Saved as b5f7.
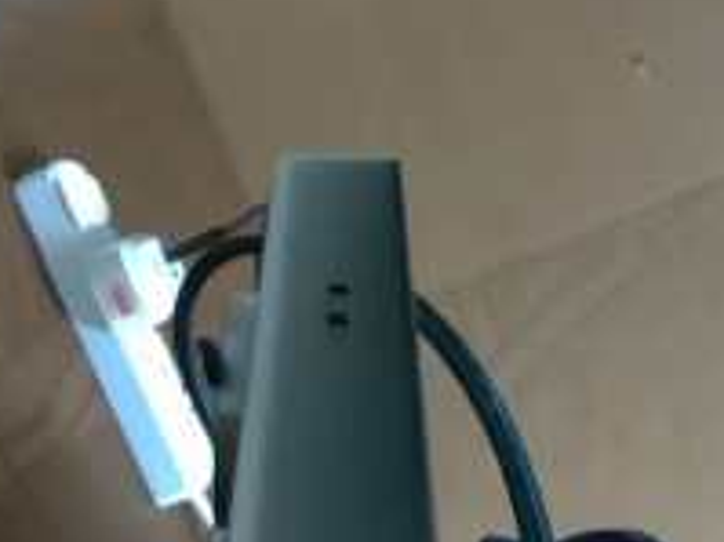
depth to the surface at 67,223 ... 26.0 in
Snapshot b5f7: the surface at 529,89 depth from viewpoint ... 40.4 in
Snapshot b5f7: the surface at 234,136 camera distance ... 43.2 in
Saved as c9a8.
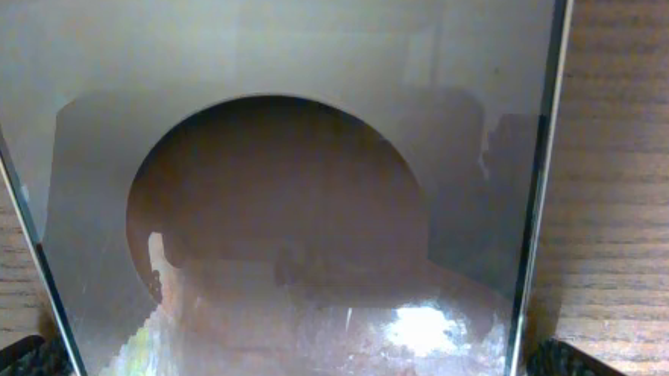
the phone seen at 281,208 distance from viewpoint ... 2.8 in
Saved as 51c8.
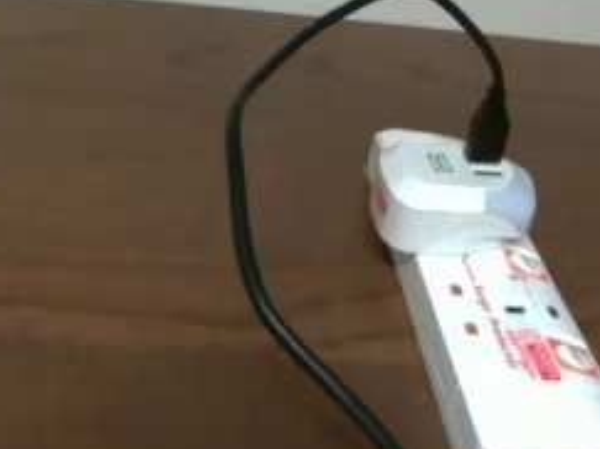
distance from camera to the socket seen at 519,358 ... 12.1 in
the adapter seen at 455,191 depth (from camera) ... 13.3 in
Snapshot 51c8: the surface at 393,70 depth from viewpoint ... 21.5 in
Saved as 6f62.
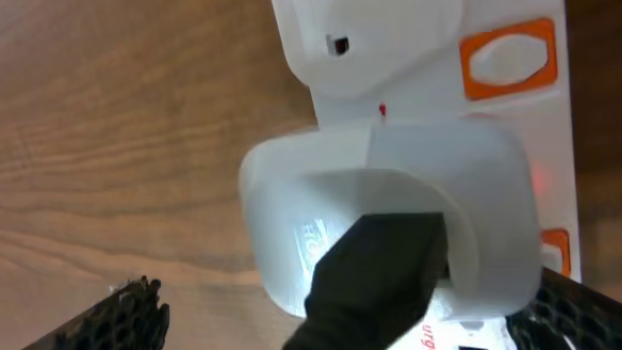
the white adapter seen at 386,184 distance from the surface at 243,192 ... 1.5 in
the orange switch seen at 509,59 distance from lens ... 3.1 in
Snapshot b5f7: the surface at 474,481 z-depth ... 43.2 in
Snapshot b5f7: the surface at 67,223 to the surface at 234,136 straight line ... 17.7 in
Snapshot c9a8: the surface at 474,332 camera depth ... 3.4 in
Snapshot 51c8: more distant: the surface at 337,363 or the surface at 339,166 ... The surface at 339,166
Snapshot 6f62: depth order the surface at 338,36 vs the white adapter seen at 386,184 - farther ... The surface at 338,36
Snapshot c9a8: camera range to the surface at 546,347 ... 3.8 in
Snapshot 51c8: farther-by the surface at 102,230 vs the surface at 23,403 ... 3.2 in
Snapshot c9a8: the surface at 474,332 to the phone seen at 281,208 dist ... 1.6 in
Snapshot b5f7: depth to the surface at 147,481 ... 26.7 in
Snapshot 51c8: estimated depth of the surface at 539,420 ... 11.3 in
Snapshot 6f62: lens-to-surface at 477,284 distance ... 2.6 in
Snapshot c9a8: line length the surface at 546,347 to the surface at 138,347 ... 3.0 in
